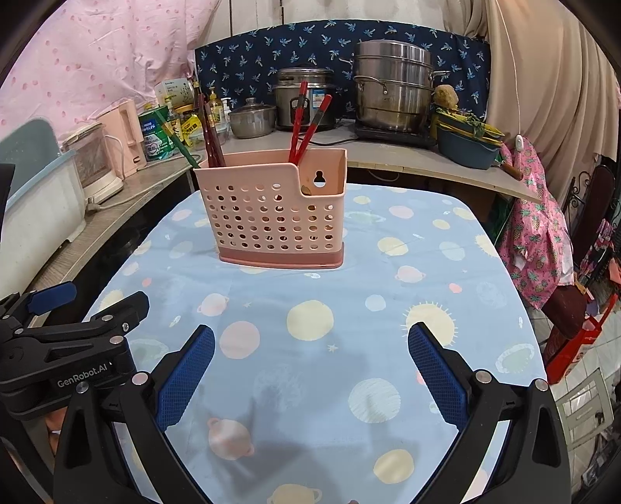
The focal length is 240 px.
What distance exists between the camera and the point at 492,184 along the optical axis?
0.503 metres

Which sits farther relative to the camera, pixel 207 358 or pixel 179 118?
pixel 179 118

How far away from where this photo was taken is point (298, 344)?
0.241 m

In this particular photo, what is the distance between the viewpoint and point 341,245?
0.314 m

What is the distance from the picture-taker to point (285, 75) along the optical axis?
2.223ft

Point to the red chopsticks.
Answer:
(296,128)

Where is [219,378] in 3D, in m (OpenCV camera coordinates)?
(-0.095, 0.120, 0.212)

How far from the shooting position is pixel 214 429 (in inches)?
6.69

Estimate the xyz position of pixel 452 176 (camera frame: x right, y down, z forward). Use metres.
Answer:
(0.366, -0.220, 0.525)

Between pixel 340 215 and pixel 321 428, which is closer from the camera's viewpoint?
pixel 321 428

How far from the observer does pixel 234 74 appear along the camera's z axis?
2.936 ft

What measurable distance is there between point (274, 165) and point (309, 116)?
67.3 centimetres

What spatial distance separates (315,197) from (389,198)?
0.878 ft

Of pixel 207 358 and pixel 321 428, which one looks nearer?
pixel 207 358

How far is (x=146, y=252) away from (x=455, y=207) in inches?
24.83

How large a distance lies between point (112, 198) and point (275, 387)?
60.7 cm

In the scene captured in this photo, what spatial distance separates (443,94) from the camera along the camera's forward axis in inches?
24.44

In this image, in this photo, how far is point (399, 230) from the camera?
15.05 inches
